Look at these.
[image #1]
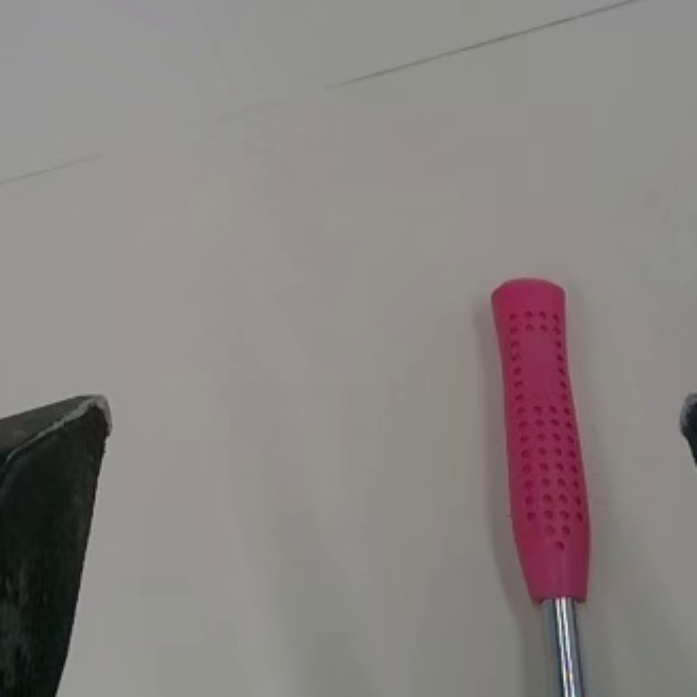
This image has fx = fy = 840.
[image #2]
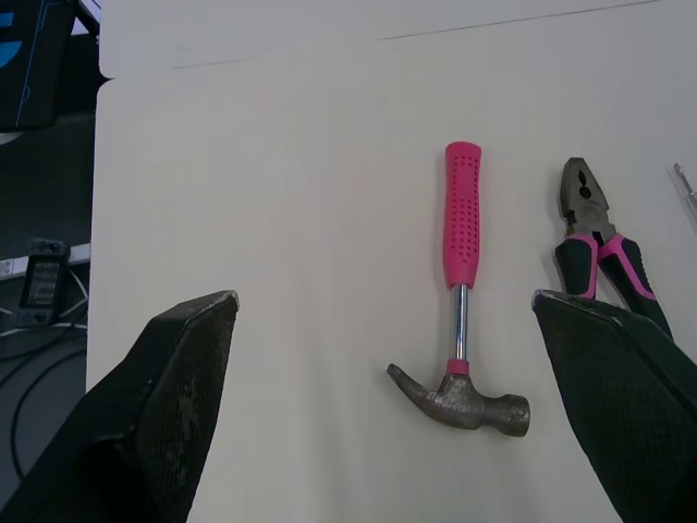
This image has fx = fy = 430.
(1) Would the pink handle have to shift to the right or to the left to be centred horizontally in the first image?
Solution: Left
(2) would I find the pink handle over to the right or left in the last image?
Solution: Right
